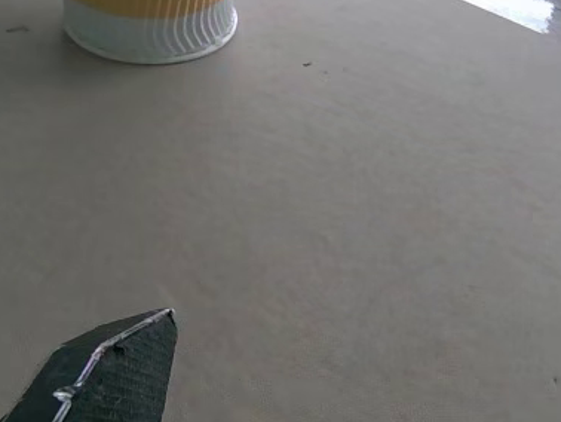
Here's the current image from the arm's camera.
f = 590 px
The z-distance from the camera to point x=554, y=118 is 0.23 metres.
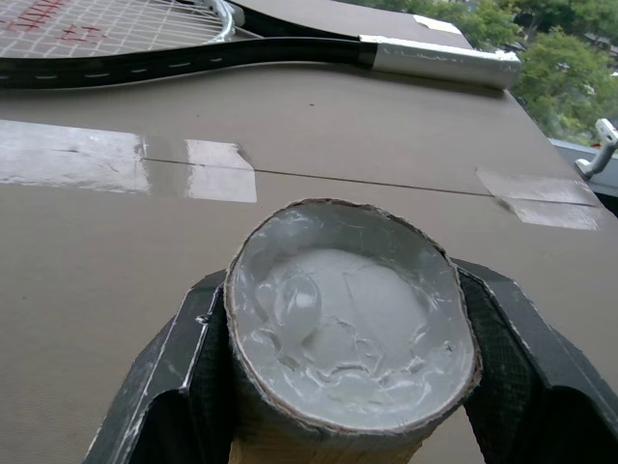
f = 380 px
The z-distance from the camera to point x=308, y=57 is 0.34 metres.
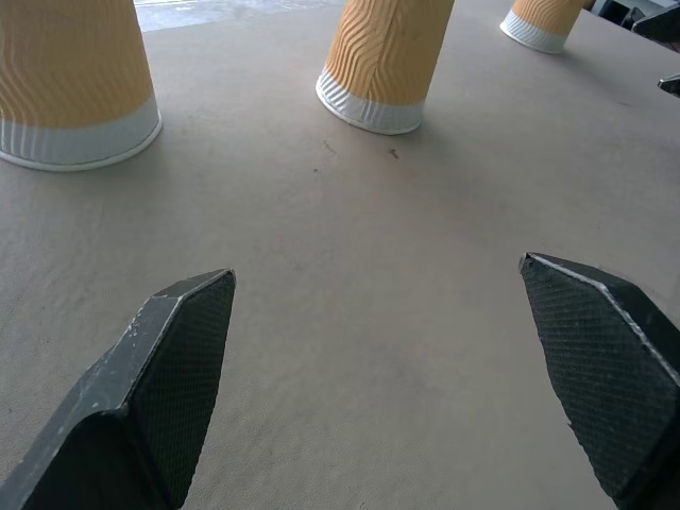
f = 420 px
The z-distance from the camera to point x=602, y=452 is 0.07 metres.
